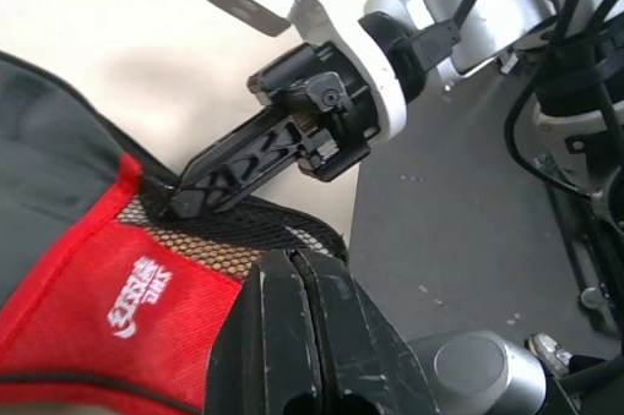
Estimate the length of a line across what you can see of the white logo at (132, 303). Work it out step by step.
True size ≈ 3.5 cm
Opposite edges: (115, 333), (156, 264)
Size in pixels = √((156 − 115)² + (333 − 264)²) = 80 px
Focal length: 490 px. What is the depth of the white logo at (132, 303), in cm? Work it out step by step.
Depth = focal length × true size ÷ size in pixels = 490 × 3.5 ÷ 80 = 21.4 cm
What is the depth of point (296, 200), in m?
0.279
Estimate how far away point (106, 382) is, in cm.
17.9
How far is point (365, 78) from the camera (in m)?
0.199
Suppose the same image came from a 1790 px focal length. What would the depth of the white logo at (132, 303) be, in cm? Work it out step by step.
Depth = focal length × true size ÷ size in pixels = 1790 × 3.5 ÷ 80 = 78.3 cm
